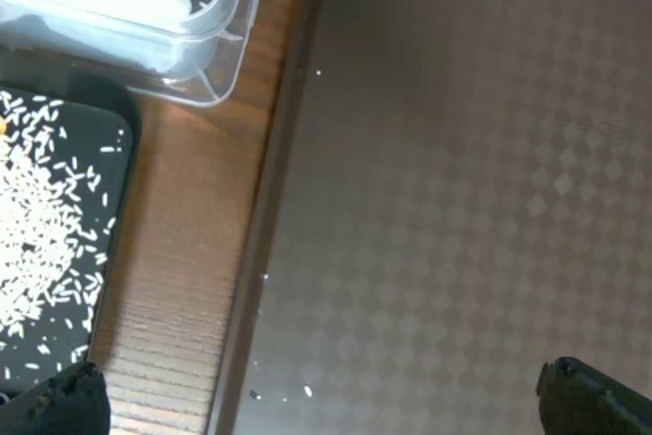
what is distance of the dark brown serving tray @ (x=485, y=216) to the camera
12.9 inches
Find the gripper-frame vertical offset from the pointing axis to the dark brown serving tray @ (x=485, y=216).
down: 3.1 inches
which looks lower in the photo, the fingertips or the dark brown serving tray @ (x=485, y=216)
the fingertips
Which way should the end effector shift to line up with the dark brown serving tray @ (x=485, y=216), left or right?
right
